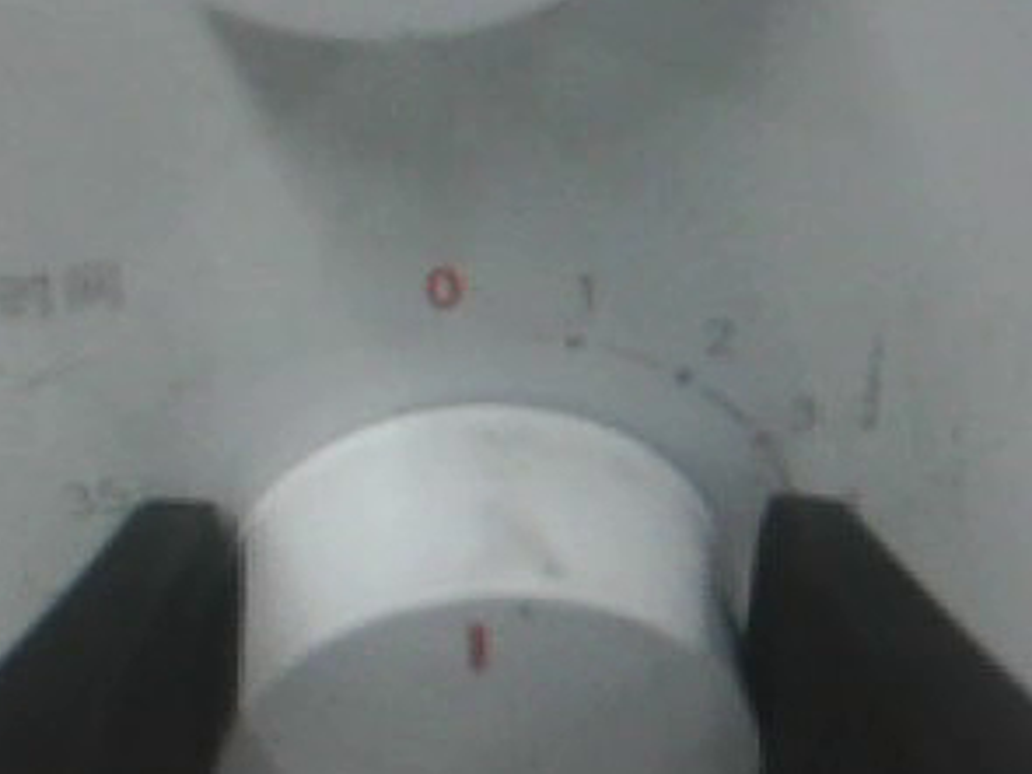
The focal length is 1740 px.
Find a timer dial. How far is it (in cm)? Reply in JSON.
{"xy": [470, 544], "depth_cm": 10.8}
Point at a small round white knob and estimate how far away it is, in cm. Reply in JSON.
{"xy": [470, 674], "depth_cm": 10.8}
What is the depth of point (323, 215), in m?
0.108
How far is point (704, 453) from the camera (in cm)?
12.1
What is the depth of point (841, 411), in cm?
12.1
